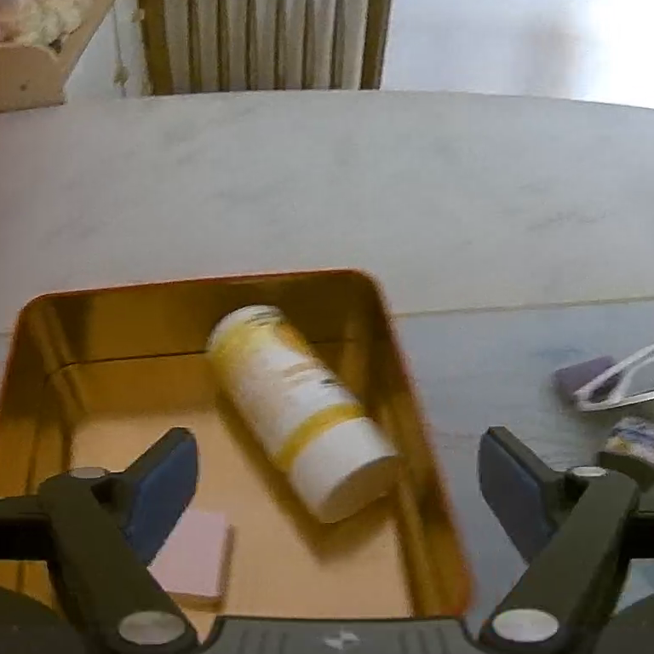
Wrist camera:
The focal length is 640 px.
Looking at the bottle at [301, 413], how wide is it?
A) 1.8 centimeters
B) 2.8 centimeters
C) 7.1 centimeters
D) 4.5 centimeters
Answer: D)
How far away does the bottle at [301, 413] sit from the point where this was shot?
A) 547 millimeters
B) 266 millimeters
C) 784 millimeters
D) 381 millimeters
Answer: B)
